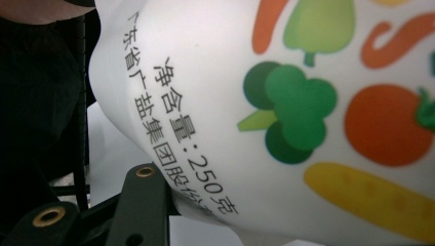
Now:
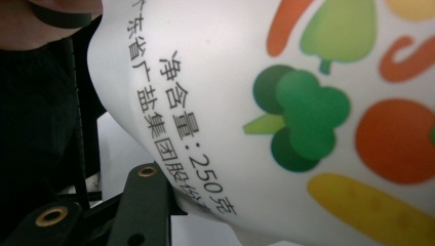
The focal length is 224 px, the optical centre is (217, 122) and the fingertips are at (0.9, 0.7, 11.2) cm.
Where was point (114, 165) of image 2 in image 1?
[108, 153]
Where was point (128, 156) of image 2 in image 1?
[123, 144]
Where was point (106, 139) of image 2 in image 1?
[100, 126]
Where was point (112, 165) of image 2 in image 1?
[106, 153]
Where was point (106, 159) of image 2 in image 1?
[98, 147]
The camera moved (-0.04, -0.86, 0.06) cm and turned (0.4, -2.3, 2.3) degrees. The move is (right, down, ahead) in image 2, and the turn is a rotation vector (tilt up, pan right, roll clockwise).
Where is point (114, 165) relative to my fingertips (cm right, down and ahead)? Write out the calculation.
In image 1: (108, 153)
Lens distortion: small
Without the rotation = (108, 153) rotated by (-0.4, 2.3, -2.3) degrees = (120, 158)
Shift in y = 158 - 165 = -7 px, too small to triangulate
Depth: about 27.1 cm
Right of the camera = (x - centre x) * depth / focal length = (114 - 217) * 27.1 / 224 = -12.5 cm
Down from the camera = (y - centre y) * depth / focal length = (165 - 122) * 27.1 / 224 = 5.2 cm
From the fingertips = (right, down, depth) - fingertips = (-12.5, 5.2, 27.1) - (0.9, 0.7, 11.2) = (-13.4, 4.5, 15.9) cm
Would the fingertips close on that exact spot? no
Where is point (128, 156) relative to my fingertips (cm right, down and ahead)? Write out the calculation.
In image 1: (123, 144)
Lens distortion: small
Without the rotation = (123, 144) rotated by (-0.4, 2.3, -2.3) degrees = (134, 149)
Shift in y = 149 - 156 = -7 px, too small to triangulate
Depth: about 27.1 cm
Right of the camera = (x - centre x) * depth / focal length = (128 - 217) * 27.1 / 224 = -10.8 cm
Down from the camera = (y - centre y) * depth / focal length = (156 - 122) * 27.1 / 224 = 4.1 cm
From the fingertips = (right, down, depth) - fingertips = (-10.8, 4.1, 27.1) - (0.9, 0.7, 11.2) = (-11.7, 3.4, 15.9) cm
Would the fingertips close on that exact spot? no
